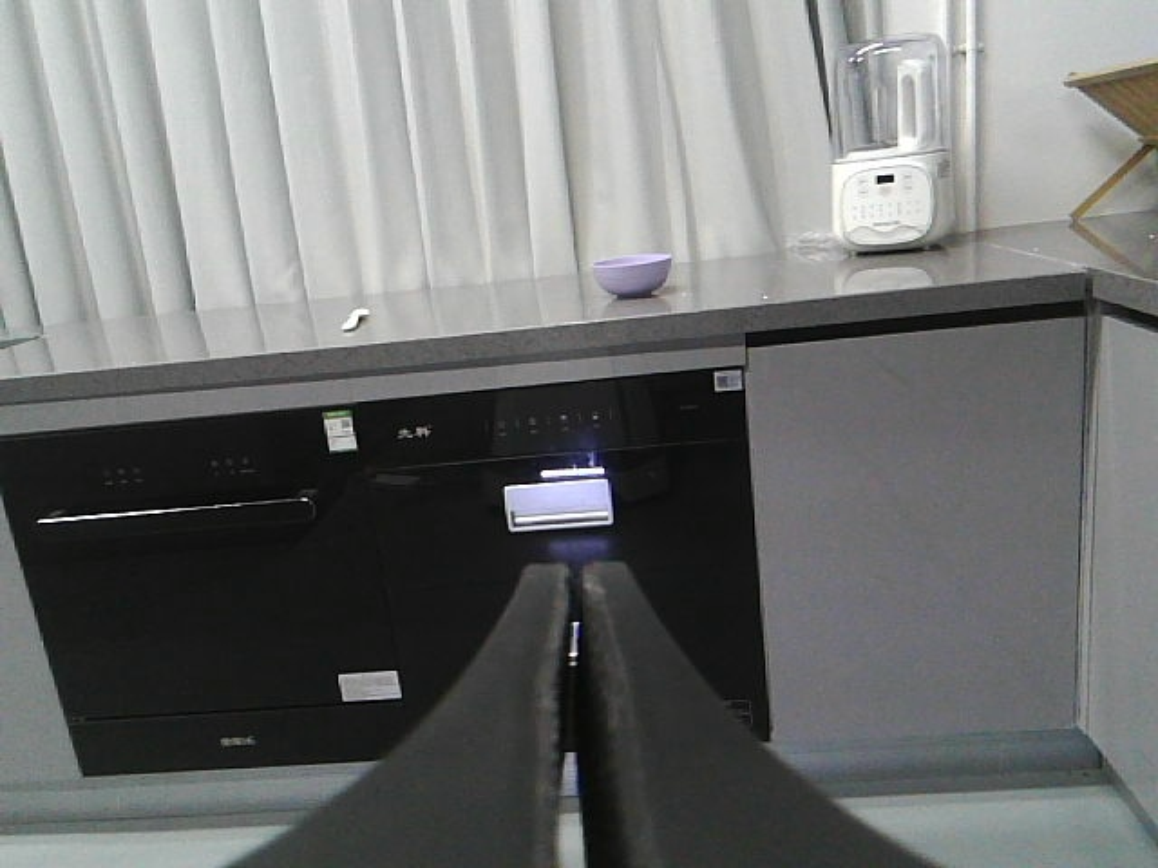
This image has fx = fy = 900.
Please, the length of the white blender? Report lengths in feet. Around 1.2 feet.
